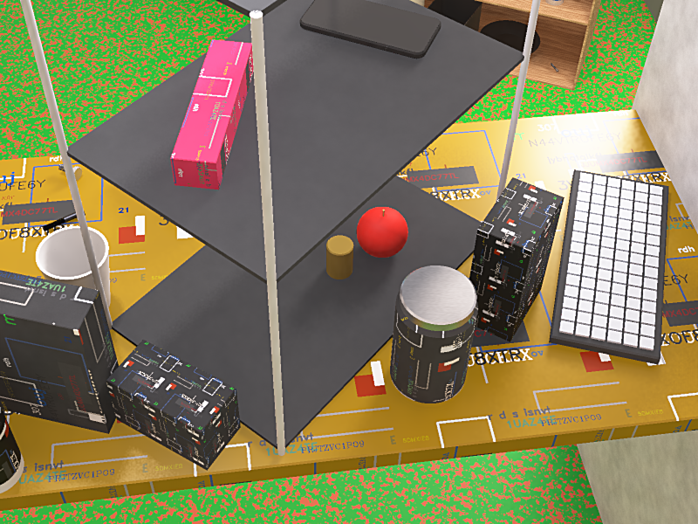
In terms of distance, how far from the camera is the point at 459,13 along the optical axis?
280.5cm

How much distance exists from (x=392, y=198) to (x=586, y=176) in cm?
27.1

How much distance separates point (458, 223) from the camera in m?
1.345

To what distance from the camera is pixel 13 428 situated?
44.54 inches

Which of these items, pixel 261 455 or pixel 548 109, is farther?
pixel 548 109

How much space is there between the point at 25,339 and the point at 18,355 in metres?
0.036

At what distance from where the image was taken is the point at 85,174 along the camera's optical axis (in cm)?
140.0

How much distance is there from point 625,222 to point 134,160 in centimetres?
66.8

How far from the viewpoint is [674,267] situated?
130.9 centimetres

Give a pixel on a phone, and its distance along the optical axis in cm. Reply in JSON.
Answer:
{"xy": [372, 25], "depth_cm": 114.1}

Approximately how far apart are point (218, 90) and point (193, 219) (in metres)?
0.150

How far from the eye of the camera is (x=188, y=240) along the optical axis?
4.339 ft

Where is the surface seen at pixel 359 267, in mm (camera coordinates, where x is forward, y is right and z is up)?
(1290, 13, -7)

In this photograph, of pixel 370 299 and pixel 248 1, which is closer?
pixel 248 1

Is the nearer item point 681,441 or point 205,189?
point 205,189

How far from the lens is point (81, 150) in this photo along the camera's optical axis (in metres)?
1.009

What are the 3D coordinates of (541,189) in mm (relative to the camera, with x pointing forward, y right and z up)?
(1162, 221, 83)

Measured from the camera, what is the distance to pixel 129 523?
1814 millimetres
